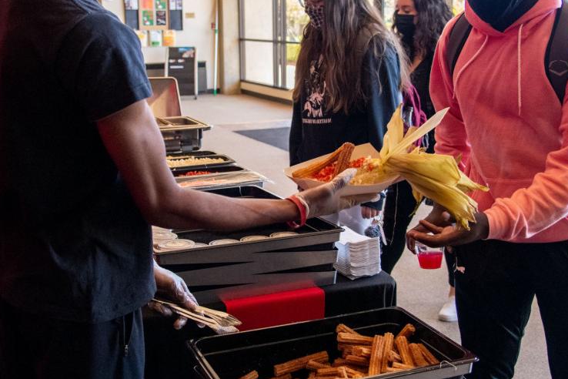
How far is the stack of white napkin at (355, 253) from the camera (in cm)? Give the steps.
Endpoints: (350, 228), (350, 279)
Physical size ≈ 13.9 cm
Size in the image = 279 - 228 = 51 px
Focal length ≈ 710 px
Distance = focal length * physical size / size in the image = 710 * 13.9 / 51 = 193.5 cm
